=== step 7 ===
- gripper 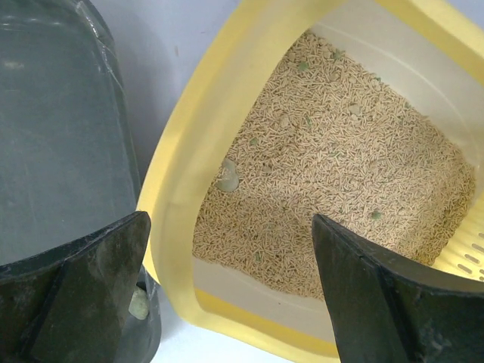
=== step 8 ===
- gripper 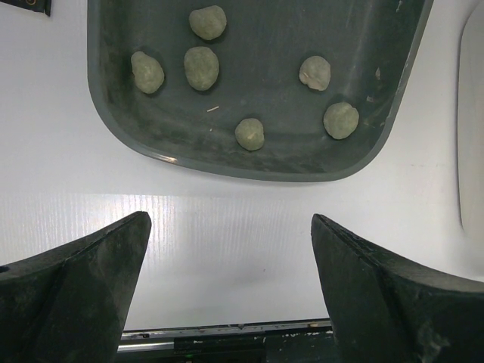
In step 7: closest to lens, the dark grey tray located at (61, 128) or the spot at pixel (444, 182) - the dark grey tray located at (61, 128)
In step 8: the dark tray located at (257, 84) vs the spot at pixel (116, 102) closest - the spot at pixel (116, 102)
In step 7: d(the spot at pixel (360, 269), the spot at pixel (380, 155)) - 0.23 m
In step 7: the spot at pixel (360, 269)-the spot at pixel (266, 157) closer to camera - the spot at pixel (360, 269)
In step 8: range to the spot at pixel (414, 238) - 0.38 m
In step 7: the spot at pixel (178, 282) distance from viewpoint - 0.18 m
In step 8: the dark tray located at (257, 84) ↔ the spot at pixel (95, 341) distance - 0.26 m
